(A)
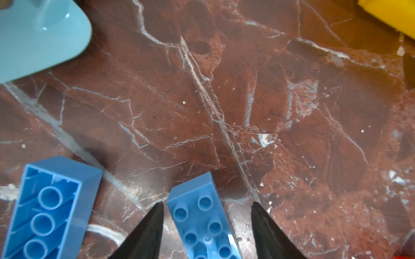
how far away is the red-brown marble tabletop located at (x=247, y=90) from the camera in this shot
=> 0.107m
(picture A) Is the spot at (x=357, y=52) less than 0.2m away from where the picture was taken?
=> yes
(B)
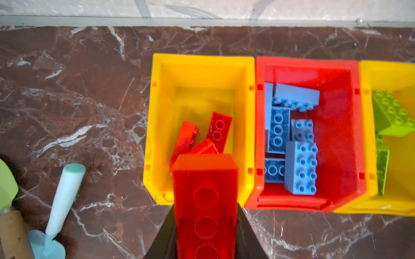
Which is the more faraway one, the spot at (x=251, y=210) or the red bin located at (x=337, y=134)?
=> the spot at (x=251, y=210)
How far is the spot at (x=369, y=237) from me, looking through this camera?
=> 0.227m
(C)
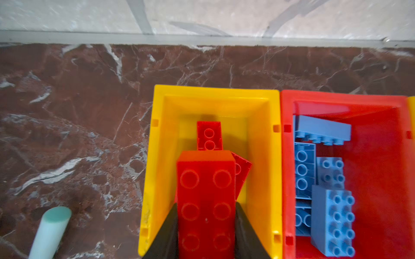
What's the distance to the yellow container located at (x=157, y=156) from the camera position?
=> 0.131m
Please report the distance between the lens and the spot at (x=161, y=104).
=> 0.136m
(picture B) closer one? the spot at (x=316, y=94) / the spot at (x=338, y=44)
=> the spot at (x=316, y=94)
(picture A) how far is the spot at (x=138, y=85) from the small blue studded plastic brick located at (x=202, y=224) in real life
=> 0.097m
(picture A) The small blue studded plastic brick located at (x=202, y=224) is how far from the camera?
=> 0.092m
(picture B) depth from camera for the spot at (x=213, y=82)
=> 0.223m
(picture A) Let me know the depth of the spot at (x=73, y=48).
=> 0.089m
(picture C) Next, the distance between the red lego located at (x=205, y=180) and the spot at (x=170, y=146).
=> 0.109m
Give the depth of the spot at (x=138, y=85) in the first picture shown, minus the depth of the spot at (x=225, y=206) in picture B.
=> 0.039m
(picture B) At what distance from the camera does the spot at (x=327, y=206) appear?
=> 0.188m
